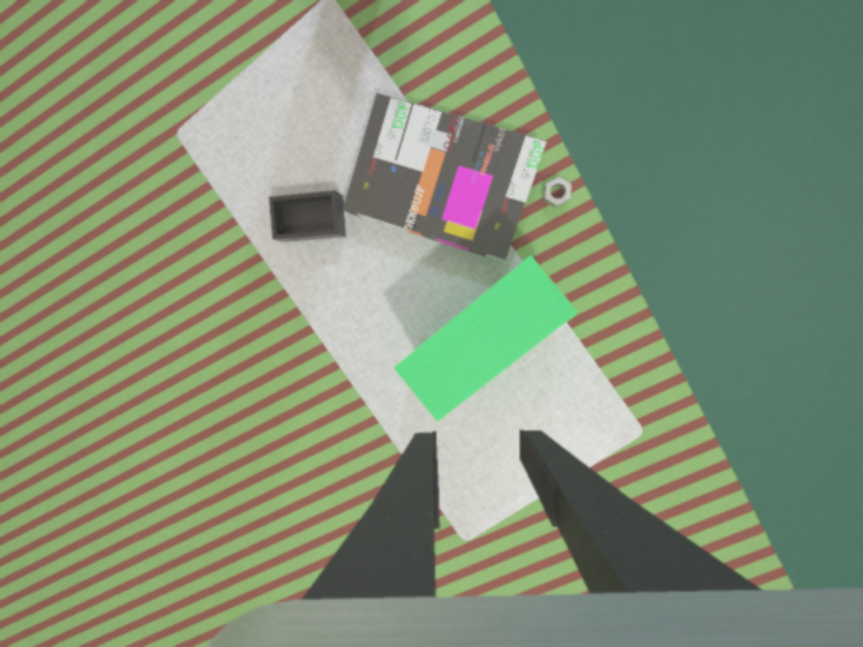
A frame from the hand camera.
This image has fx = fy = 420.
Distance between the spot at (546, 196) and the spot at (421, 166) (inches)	5.4
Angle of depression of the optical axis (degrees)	81
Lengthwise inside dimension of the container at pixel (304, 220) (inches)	2.7
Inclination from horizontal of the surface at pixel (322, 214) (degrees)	0
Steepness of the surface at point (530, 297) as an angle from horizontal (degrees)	0
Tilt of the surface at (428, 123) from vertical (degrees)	90
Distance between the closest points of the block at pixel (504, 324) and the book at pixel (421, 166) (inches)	0.5
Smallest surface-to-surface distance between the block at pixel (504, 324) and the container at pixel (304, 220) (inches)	6.0
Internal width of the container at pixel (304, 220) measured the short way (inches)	1.5
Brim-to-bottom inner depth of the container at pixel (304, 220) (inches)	0.8
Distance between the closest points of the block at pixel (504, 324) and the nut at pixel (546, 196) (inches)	2.8
